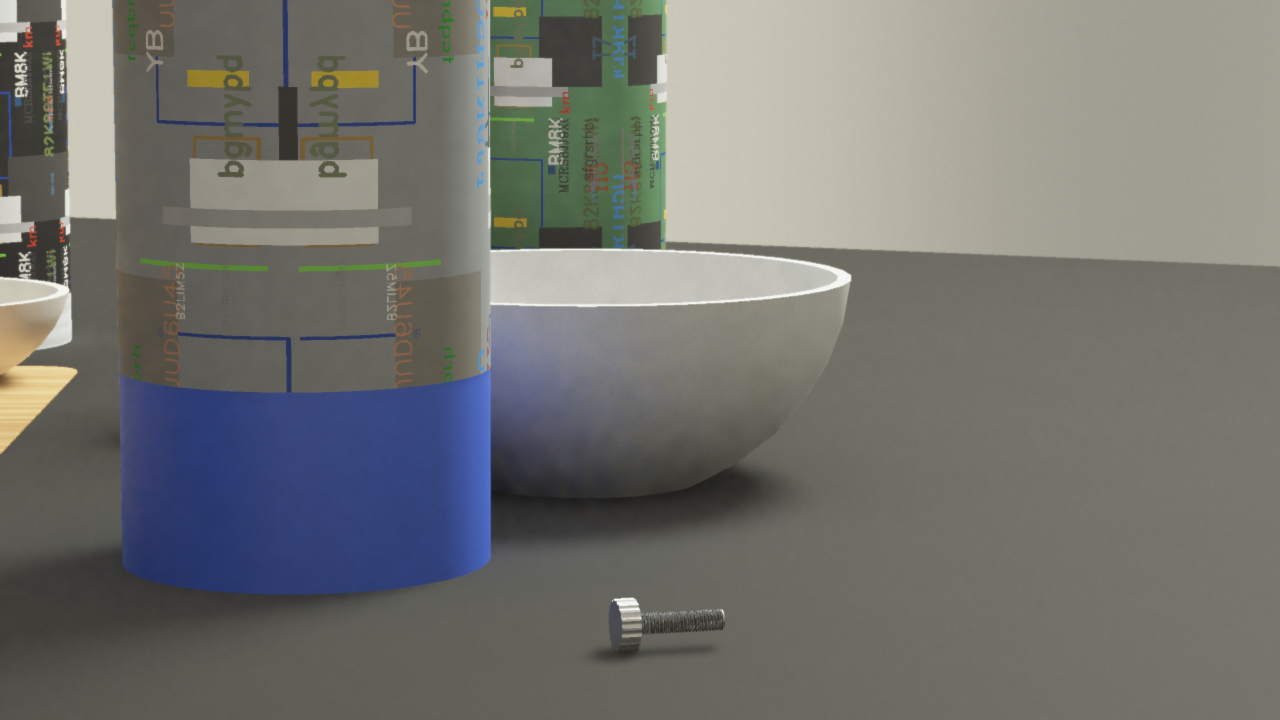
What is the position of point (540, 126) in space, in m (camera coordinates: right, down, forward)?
(-0.026, -0.060, 0.876)

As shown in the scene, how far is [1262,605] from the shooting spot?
657 mm

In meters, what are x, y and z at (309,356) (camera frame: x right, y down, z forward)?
(-0.064, -0.001, 0.658)

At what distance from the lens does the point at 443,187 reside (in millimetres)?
668

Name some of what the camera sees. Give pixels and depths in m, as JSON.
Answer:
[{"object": "bowl", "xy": [647, 364], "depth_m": 0.739}]

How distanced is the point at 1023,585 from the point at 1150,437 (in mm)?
199

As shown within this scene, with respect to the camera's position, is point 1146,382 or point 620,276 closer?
point 620,276

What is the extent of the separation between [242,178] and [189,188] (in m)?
0.012

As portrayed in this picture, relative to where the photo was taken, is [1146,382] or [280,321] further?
[1146,382]

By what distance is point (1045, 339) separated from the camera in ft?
3.486

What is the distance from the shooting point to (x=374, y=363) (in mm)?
662

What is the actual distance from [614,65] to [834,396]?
0.120 metres

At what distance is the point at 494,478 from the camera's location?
2.527ft

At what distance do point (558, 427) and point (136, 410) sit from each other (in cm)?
10.8

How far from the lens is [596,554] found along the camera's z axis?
707 mm

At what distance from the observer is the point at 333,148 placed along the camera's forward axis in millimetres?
654

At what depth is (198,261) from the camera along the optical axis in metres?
0.660

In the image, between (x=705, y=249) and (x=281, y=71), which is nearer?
(x=281, y=71)
